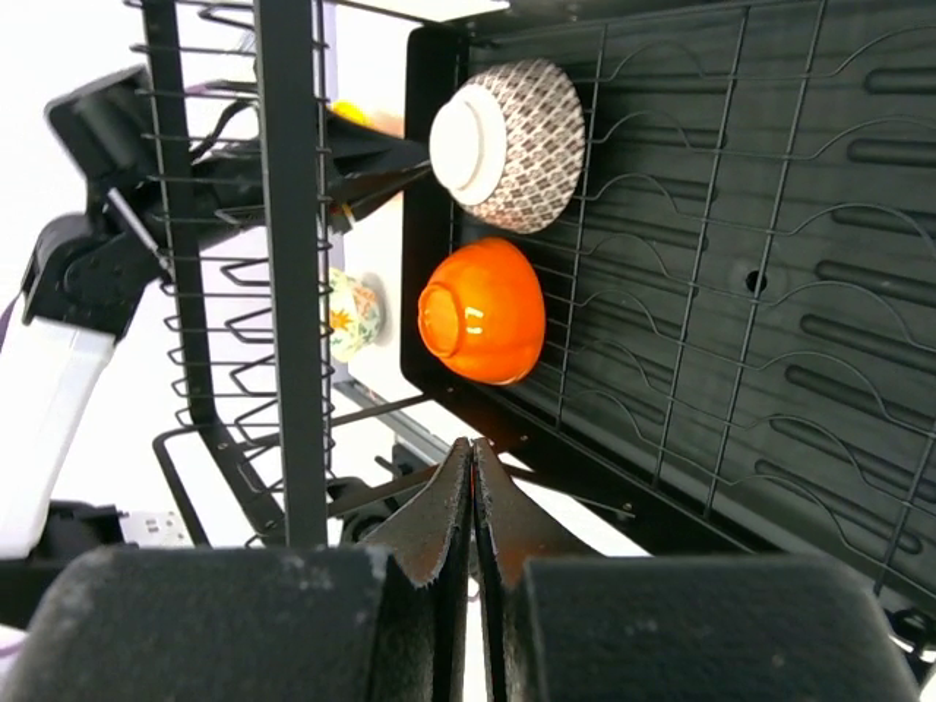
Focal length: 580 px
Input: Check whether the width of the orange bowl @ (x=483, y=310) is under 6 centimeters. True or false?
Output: false
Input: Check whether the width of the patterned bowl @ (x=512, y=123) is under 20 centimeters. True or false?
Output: true
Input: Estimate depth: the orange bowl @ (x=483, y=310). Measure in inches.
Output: About 16 inches.
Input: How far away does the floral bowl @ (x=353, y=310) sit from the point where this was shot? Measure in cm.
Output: Looks like 73 centimeters.
